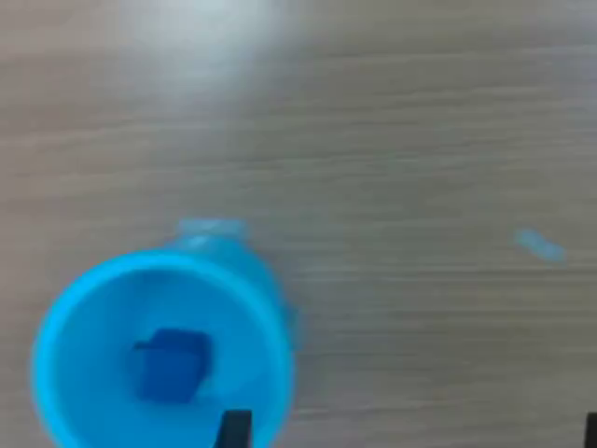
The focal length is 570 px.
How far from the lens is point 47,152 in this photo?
282 millimetres

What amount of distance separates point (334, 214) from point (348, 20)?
9.1cm

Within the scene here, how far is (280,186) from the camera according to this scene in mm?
280

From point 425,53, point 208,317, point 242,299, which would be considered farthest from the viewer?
point 208,317

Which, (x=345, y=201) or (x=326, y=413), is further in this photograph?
(x=326, y=413)

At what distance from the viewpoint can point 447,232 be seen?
11.06 inches

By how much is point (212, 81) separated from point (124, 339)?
0.134 meters

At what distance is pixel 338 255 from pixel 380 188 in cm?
4.0

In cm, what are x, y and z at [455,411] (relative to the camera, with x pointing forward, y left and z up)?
(29.9, -8.2, -9.6)

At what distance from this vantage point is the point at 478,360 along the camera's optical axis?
29.3cm

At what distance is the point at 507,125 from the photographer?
10.63 inches

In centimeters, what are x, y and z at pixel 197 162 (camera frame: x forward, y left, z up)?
(28.0, 4.9, 3.1)

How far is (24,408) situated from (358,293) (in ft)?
0.622

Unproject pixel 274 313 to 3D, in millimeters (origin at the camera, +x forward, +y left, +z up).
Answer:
(217, 9, -33)

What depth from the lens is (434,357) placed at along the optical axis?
0.965 feet

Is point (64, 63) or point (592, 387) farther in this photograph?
point (592, 387)

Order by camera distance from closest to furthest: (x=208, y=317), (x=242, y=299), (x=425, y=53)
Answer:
(x=242, y=299) → (x=425, y=53) → (x=208, y=317)

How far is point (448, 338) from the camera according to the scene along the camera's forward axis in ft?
0.957

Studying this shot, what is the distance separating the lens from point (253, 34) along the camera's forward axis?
26.7 cm

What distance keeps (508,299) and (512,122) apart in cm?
8.7

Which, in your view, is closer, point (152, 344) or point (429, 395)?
point (152, 344)

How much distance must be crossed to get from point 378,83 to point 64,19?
0.149 meters

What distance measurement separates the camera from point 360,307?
29.1 centimetres
